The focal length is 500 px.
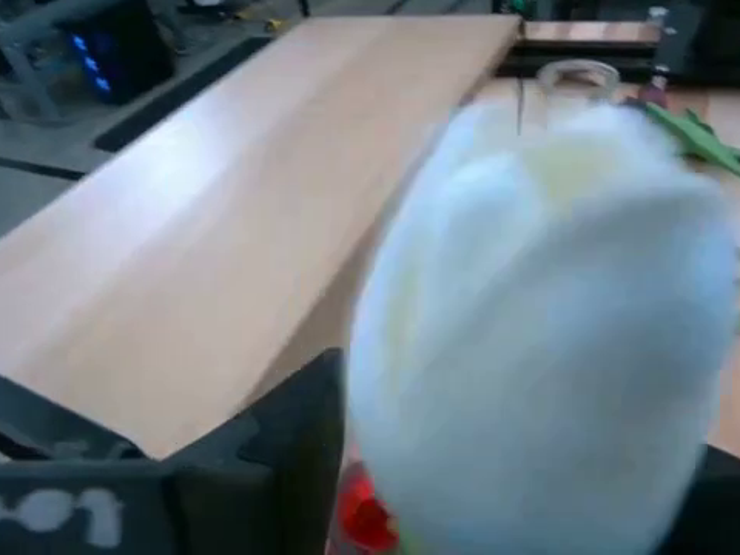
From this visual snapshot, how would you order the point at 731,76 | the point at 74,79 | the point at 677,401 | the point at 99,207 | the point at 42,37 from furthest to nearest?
the point at 74,79, the point at 42,37, the point at 731,76, the point at 99,207, the point at 677,401

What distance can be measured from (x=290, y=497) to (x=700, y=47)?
25.97 inches

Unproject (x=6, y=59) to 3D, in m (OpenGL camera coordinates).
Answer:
(-1.969, 1.184, -2.721)

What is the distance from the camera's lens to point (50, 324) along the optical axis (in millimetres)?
214

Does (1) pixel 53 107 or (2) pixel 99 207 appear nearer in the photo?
(2) pixel 99 207

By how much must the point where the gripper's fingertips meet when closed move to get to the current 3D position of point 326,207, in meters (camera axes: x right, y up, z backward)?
(-0.033, 0.054, -0.131)

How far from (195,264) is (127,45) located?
3.195m

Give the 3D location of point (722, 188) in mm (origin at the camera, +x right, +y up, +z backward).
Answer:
(301, 76, -417)

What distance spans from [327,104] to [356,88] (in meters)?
0.025

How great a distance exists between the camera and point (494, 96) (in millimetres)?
602

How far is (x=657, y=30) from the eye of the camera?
64.2 centimetres

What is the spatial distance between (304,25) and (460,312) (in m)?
0.451

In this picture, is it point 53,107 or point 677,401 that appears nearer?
point 677,401

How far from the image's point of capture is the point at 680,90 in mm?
537

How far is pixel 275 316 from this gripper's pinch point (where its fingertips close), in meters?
0.099

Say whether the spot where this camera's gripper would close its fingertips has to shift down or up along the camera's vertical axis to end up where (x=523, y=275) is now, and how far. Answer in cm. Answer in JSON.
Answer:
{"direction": "up", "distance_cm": 2.0}

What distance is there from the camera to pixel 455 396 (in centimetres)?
6.2

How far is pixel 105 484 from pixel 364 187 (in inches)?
8.69

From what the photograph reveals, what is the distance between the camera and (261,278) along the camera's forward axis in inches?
8.37

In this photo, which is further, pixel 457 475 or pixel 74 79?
pixel 74 79

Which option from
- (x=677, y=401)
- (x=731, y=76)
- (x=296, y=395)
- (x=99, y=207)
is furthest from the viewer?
(x=731, y=76)

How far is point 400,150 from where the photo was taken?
0.875 feet

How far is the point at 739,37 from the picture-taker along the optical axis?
50.1 cm

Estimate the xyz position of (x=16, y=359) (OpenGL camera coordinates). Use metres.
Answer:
(-0.143, -0.033, -0.202)

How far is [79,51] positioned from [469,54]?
3.115 m

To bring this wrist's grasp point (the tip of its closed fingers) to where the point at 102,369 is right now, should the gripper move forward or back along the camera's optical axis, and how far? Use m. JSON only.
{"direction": "forward", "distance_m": 0.081}

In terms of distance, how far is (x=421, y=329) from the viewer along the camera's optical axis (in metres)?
0.066
